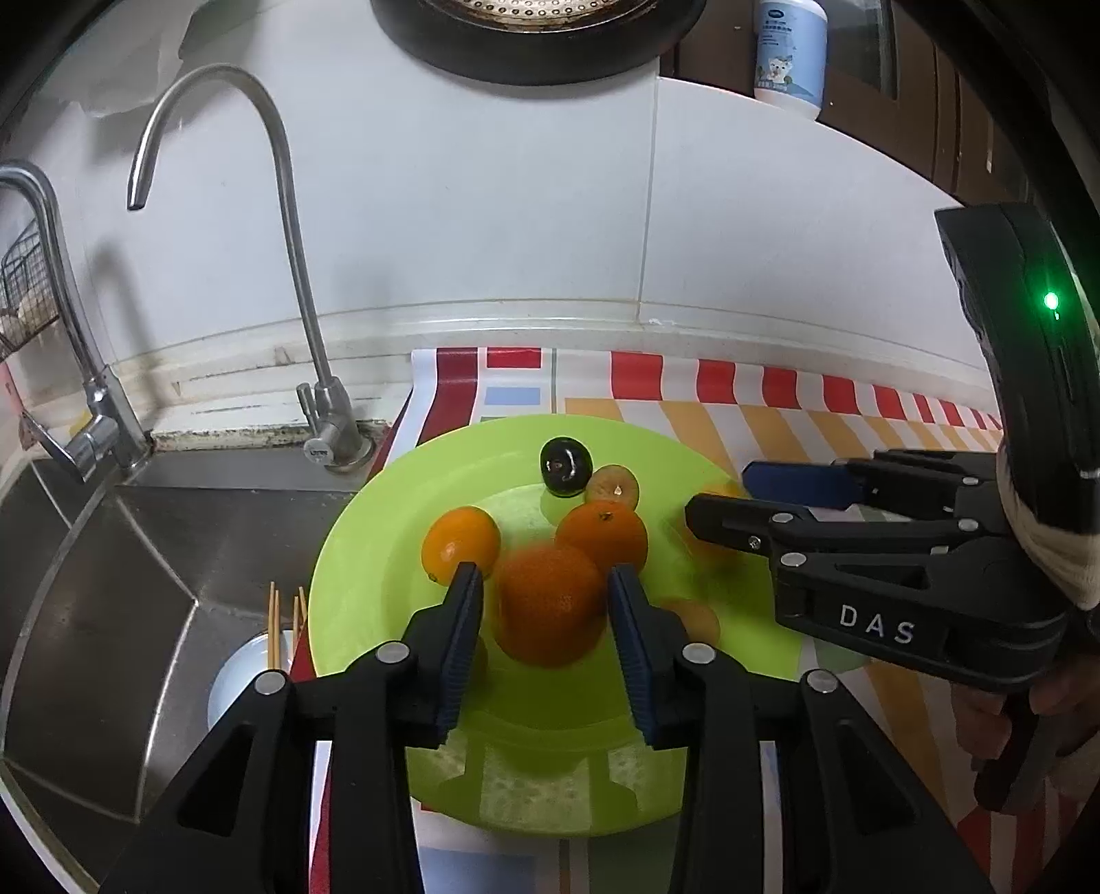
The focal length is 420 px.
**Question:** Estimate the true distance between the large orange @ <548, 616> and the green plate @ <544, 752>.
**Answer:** Estimated: 65 millimeters.

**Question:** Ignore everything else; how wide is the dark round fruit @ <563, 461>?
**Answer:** About 26 millimeters across.

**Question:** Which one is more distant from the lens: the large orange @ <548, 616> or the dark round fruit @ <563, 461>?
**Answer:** The dark round fruit.

